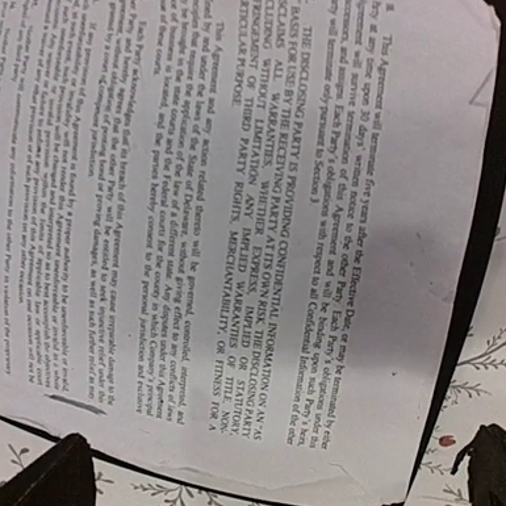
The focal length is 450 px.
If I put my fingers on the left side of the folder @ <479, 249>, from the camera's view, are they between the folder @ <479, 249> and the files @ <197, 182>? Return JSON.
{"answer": "yes"}

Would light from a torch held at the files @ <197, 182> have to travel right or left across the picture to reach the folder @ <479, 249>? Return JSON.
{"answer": "right"}

